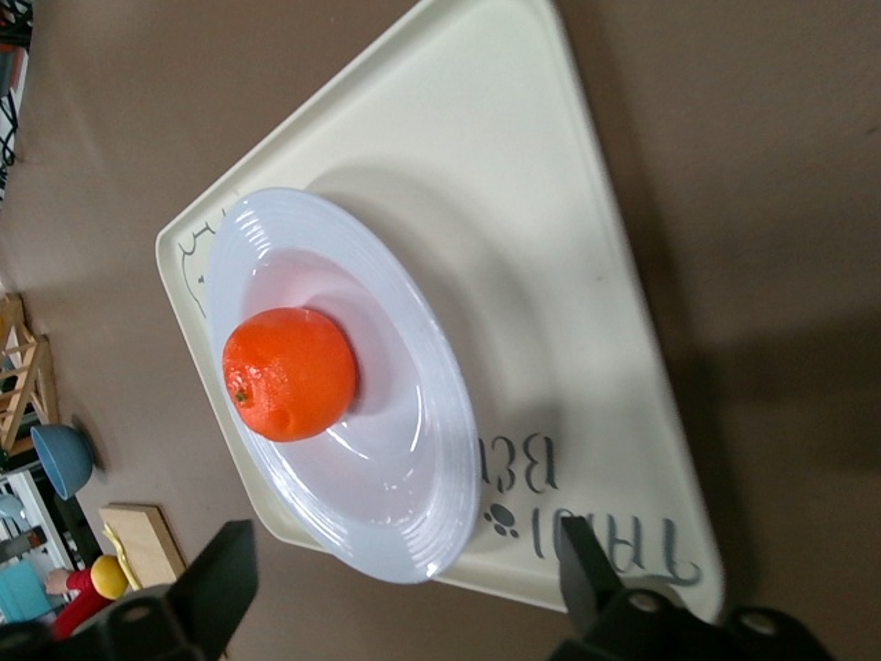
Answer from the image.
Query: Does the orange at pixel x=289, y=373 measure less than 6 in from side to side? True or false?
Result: True.
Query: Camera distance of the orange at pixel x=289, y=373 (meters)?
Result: Around 0.271 m.
